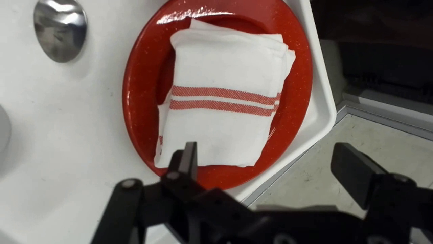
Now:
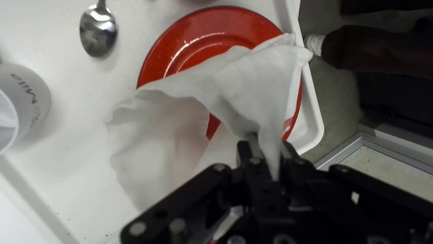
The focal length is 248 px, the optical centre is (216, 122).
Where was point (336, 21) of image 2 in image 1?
out of view
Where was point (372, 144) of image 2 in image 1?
[356, 111]
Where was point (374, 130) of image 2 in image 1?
[358, 98]
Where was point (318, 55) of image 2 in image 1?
hidden
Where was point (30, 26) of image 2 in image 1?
out of view
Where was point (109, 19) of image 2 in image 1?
[73, 9]
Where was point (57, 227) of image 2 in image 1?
out of view
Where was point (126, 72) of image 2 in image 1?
[105, 75]
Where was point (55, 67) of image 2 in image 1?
[10, 80]
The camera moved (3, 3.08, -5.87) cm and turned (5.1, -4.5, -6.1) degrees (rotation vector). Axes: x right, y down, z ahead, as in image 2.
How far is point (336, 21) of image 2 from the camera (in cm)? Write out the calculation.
In image 1: out of view, so can't triangulate
Estimated depth ≈ 133.4 cm
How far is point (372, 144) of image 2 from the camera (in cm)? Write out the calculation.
In image 1: (356, 111)
Lens distortion: small
With the camera's turn undone = (356, 111) rotated by (-5.1, 4.5, 6.1) degrees = (383, 150)
Shift in x = 383 - 372 = 11 px
Pixels from centre = 383 - 216 = 167 px
Depth = (focal length * move right - pixels from centre * move ahead) / shift = (248 * 3 - 167 * (-5.87)) / 11 = (744 - (-980.29)) / 11 = 1724.29 / 11 = 156.8 cm
